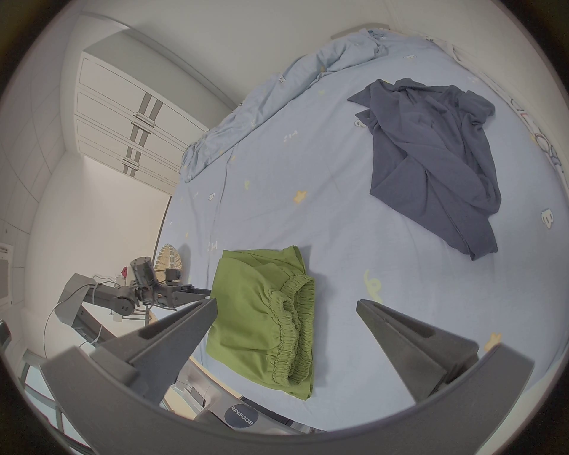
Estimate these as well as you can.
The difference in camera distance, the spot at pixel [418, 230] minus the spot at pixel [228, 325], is -67 mm.
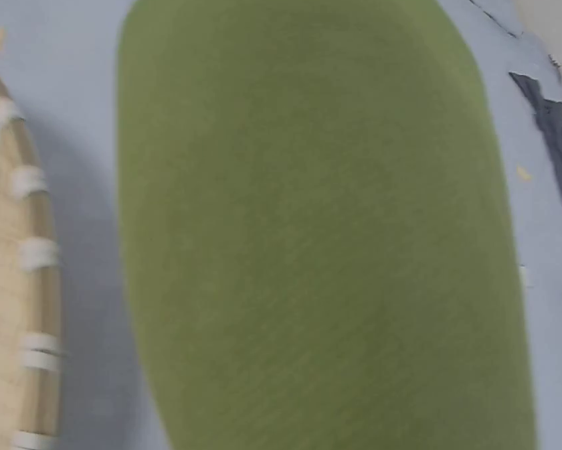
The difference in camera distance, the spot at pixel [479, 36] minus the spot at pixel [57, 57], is 419 mm.
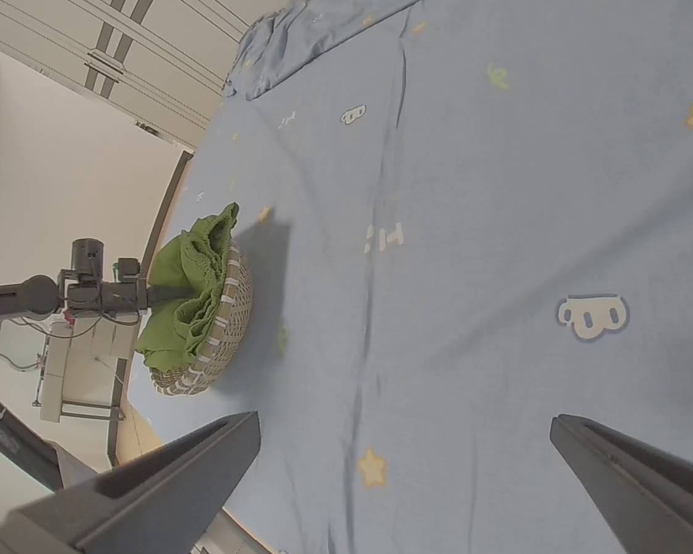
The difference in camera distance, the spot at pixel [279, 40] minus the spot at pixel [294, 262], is 326 mm.
